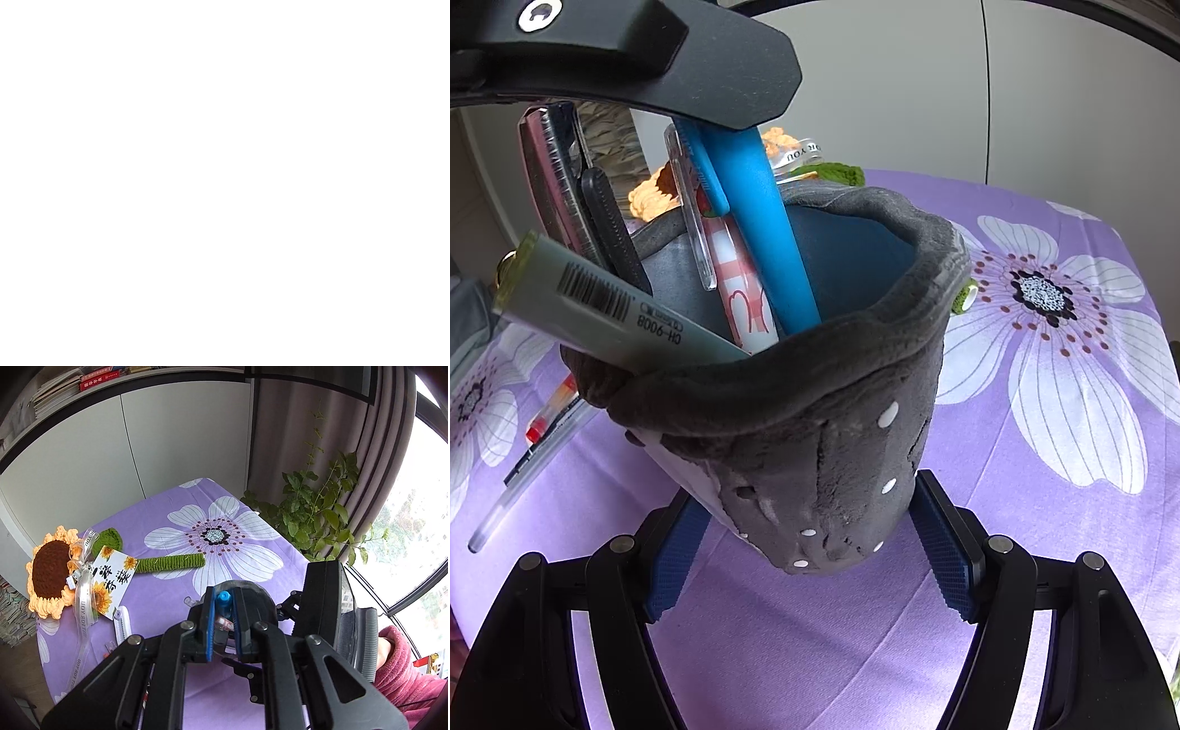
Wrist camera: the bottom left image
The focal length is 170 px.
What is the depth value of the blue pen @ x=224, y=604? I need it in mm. 109 mm.
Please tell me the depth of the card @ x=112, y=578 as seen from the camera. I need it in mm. 231 mm.
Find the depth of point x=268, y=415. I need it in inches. 23.2 in.
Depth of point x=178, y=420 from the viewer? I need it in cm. 46.1 cm.
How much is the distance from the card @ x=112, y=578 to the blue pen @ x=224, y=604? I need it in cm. 21.8 cm.
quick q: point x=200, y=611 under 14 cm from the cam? Yes.
